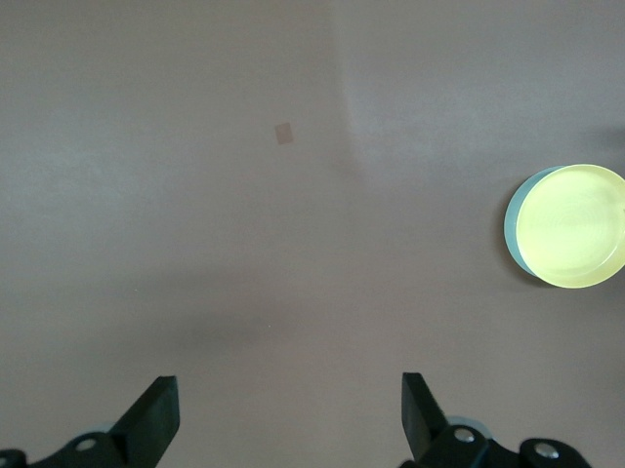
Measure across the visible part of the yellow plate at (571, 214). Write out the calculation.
Real size ≈ 18.4 cm
Edge pixels: (570, 166), (570, 287)
Size in pixels = 287 - 166 = 121 px
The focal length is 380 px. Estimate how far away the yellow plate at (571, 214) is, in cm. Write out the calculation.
Distance = focal length * real size / size in pixels = 380 * 18.4 / 121 = 57.8 cm
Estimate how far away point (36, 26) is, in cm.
55.8
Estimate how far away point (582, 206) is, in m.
0.57
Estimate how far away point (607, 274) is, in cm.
57.1
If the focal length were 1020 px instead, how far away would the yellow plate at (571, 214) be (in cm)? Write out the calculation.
Distance = focal length * real size / size in pixels = 1020 * 18.4 / 121 = 155.1 cm
